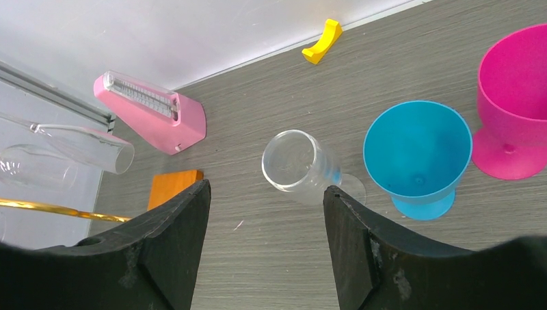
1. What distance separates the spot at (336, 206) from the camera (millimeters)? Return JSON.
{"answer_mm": 120}
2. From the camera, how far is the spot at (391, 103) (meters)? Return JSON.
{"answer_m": 0.437}
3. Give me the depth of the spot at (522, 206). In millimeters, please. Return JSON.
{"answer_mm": 325}
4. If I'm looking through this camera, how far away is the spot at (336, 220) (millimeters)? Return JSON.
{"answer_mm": 121}
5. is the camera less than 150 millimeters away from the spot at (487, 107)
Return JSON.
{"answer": false}
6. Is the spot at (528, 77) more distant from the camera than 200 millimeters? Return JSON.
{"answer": true}
